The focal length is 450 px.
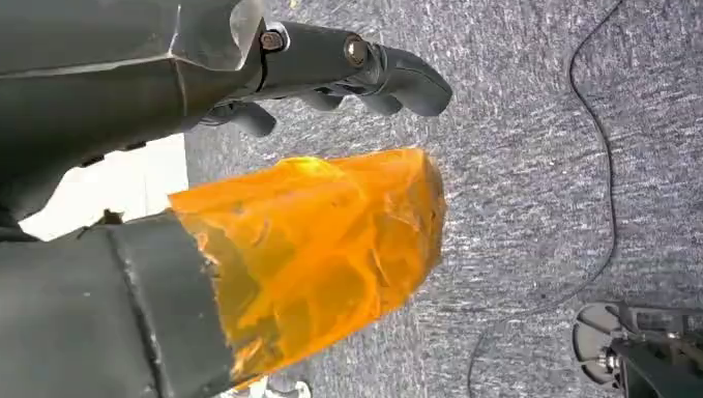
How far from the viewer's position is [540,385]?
20.91 inches

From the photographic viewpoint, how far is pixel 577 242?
50.0 centimetres

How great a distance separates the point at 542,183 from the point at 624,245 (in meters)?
0.107

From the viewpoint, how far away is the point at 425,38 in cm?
63.3

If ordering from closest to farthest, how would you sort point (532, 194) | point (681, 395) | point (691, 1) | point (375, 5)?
point (681, 395) → point (691, 1) → point (532, 194) → point (375, 5)

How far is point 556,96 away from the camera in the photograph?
20.18 inches

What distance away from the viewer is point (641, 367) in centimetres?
34.6

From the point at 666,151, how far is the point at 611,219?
0.266ft

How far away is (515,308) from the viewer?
552 millimetres

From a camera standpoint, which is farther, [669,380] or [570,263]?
[570,263]

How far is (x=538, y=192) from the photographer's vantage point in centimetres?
52.8

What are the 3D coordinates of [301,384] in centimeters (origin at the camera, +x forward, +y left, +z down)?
(84.8, 9.9, 36.2)

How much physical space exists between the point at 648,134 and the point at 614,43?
0.331ft

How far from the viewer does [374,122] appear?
0.701 metres

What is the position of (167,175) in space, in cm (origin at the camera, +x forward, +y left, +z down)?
(113.1, 48.0, -6.0)

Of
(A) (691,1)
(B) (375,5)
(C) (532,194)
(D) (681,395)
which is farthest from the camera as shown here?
(B) (375,5)

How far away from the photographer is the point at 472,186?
23.16 inches

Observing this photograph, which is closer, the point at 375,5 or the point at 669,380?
the point at 669,380

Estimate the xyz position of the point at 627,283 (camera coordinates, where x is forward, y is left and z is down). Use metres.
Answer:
(0.466, -0.285, 0.088)

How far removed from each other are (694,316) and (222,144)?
35.25 inches

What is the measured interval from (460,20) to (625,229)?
32.6 centimetres

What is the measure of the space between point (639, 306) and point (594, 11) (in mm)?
306

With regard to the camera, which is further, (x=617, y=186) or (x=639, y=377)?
(x=617, y=186)
